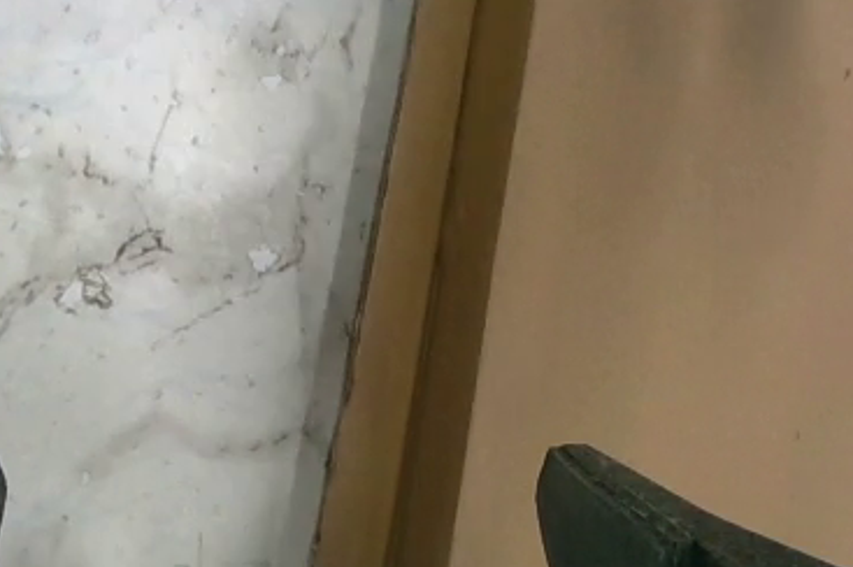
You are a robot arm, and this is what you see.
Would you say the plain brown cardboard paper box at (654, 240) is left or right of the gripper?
Right

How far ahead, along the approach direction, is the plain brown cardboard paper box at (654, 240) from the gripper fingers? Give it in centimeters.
8 centimeters

